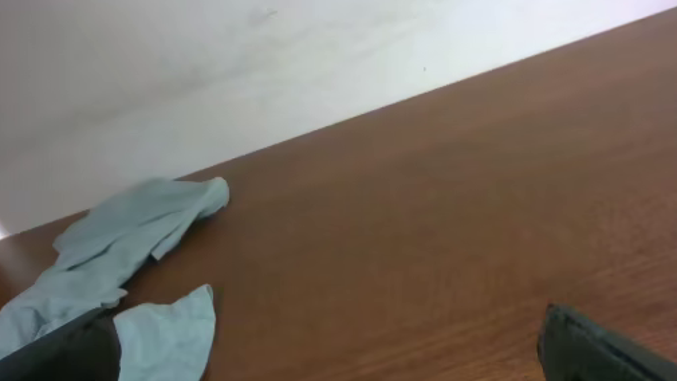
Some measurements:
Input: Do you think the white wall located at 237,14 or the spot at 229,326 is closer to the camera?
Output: The spot at 229,326.
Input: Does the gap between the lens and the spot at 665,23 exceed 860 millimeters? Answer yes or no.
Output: No.
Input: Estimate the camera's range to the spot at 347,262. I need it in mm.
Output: 372 millimeters.
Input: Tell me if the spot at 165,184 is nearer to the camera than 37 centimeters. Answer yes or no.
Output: No.
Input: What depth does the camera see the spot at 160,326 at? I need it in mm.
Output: 351 millimeters.
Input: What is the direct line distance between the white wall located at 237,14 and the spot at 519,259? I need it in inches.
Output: 17.2 inches.
